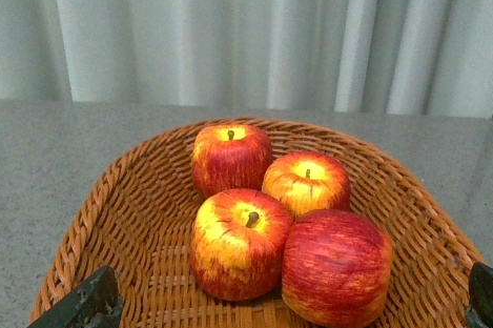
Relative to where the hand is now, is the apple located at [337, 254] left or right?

Right

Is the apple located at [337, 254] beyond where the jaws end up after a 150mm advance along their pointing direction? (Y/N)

N

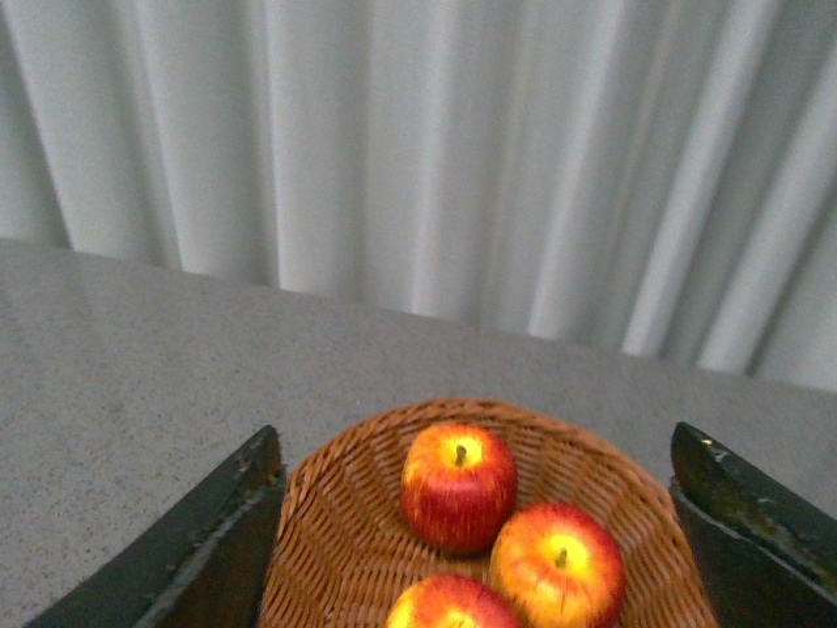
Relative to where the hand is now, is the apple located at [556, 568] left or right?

Right

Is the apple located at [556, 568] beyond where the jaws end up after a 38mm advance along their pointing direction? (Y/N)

Y

